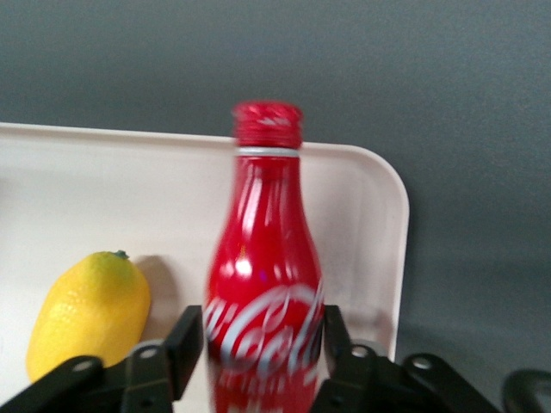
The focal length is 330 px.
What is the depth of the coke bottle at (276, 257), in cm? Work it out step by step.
Physical span ~ 3.7 cm
Edge pixels: (214, 257), (317, 257)
Span in pixels = 317 - 214 = 103 px
Depth = focal length * physical span / span in pixels = 330 * 3.7 / 103 = 11.9 cm
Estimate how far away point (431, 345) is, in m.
0.180
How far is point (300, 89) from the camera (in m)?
0.205
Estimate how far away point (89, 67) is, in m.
0.231
